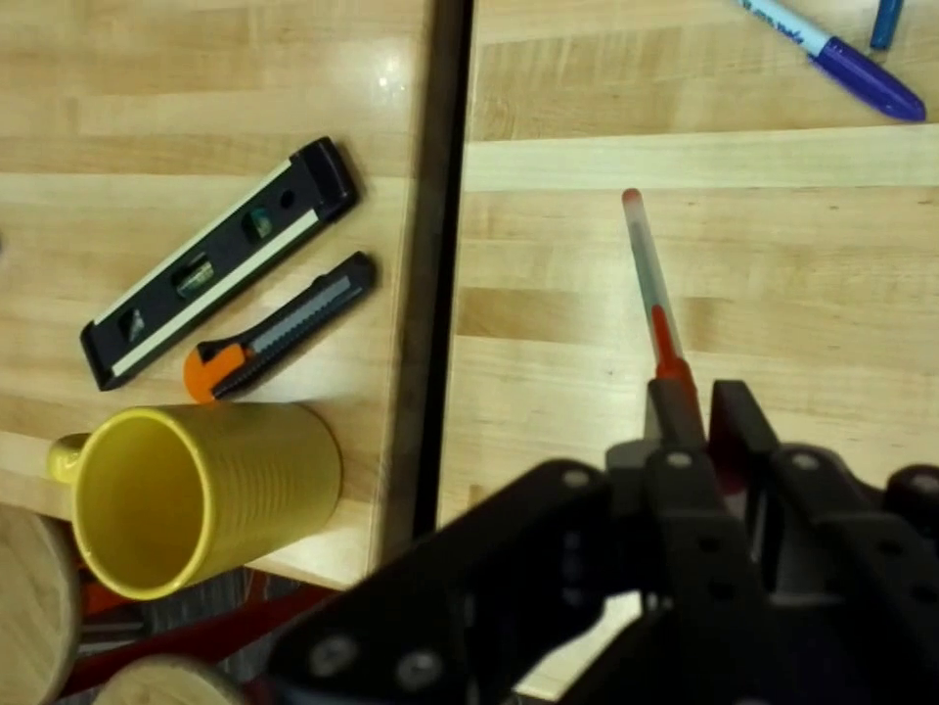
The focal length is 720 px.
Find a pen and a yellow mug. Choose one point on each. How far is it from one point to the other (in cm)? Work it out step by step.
Pen: at (858, 74), depth ≈ 31.3 cm
Yellow mug: at (205, 481), depth ≈ 32.1 cm
Difference across the image ≈ 33.9 cm
Depth difference = 32.1 - 31.3 = 0.8 cm
Straight-line distance = √(difference across the image² + depth difference²) = √(33.9² + 0.8²) = 33.9 cm
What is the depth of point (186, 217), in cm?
45.6
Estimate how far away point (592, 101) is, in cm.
36.7
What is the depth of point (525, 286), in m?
0.380
